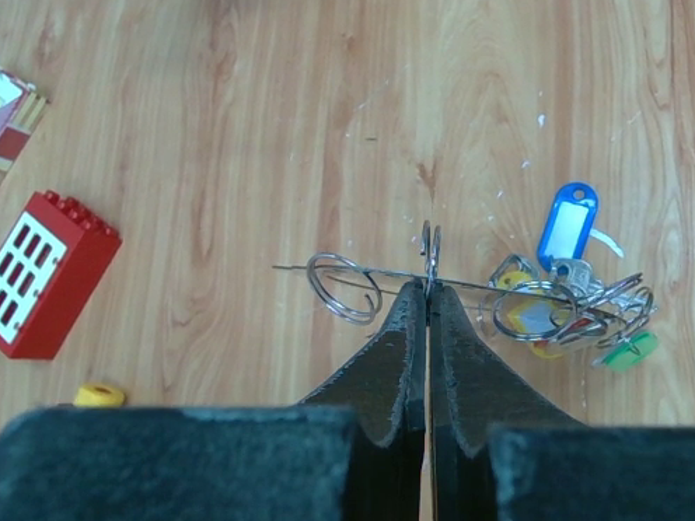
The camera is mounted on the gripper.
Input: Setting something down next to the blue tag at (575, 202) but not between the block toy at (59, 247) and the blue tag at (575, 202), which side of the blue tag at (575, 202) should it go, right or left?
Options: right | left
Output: right
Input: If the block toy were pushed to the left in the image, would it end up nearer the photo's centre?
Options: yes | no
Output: no
